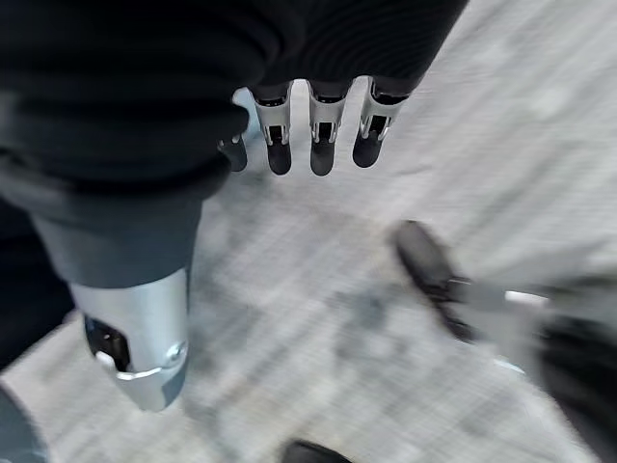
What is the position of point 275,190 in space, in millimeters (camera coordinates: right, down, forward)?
(-34, -102, 554)

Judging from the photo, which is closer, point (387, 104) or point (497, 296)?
point (387, 104)

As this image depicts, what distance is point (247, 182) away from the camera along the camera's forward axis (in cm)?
56.6

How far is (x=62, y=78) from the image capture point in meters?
0.036

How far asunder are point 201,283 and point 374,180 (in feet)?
1.194

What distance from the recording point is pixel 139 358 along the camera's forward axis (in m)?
0.063

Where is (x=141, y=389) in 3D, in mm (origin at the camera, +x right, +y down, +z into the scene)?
(-35, 33, 70)

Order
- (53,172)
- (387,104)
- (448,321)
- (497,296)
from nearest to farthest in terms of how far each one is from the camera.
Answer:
1. (53,172)
2. (387,104)
3. (497,296)
4. (448,321)

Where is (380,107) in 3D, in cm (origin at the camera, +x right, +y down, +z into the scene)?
(3.1, -4.9, 10.8)

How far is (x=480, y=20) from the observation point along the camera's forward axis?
1.740 feet

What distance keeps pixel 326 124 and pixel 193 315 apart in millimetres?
506

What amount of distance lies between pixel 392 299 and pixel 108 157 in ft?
1.673

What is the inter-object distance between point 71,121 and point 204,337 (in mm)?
564

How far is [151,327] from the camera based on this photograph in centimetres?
6.3

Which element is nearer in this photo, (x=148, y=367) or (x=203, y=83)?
(x=203, y=83)

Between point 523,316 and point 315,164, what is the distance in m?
0.196

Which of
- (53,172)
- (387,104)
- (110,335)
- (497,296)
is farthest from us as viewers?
(497,296)

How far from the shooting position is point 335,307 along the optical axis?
0.517 meters

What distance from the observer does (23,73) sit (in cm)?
3.5

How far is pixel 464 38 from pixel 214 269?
23.78 inches

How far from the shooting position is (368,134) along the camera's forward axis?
0.454 ft

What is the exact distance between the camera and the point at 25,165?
0.042 metres

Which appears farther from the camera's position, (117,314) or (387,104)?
(387,104)
